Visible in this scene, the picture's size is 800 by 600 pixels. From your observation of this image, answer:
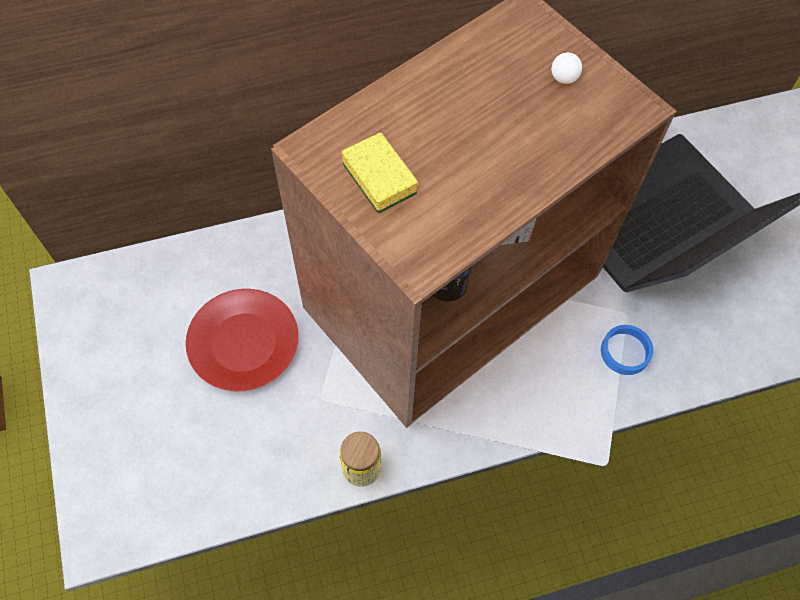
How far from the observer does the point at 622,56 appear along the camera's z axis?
1.822m

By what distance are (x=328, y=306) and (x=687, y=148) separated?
86.5 centimetres

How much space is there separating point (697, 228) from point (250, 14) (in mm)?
947

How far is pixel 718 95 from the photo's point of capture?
206.9 cm

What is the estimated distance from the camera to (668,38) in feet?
5.947

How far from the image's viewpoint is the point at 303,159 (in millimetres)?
1153

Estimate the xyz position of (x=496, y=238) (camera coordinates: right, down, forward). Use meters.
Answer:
(0.126, -0.080, 1.101)

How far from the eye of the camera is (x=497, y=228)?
3.634 ft

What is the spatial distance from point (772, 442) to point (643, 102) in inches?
63.15

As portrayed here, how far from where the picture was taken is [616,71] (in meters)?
1.230

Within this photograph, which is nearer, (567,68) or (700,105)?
(567,68)

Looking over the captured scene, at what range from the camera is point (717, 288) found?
5.366ft

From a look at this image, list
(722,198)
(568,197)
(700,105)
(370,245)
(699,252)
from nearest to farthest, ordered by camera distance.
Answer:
(370,245)
(568,197)
(699,252)
(722,198)
(700,105)

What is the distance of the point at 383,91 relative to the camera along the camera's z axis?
1208mm

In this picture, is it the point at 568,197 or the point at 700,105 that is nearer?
the point at 568,197

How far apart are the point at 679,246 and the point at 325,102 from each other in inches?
29.76

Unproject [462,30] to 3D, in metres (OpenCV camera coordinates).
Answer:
(0.094, -0.403, 1.262)

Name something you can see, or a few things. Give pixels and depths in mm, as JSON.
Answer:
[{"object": "sponge", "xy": [379, 172], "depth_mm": 1108}, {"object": "plate", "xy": [242, 339], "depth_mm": 1569}]
